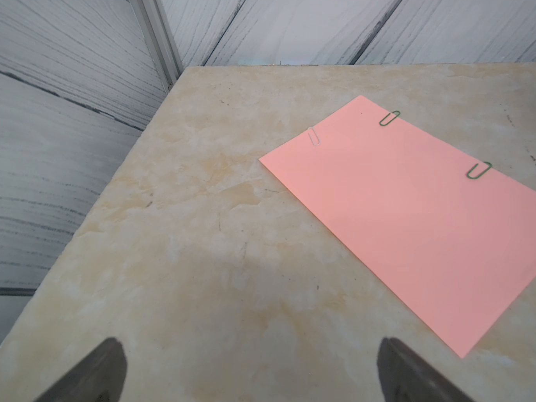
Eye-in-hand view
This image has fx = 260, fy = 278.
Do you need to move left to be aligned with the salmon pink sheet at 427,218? no
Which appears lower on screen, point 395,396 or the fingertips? point 395,396
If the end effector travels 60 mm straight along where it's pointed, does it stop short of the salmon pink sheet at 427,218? yes
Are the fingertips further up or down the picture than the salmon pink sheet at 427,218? down
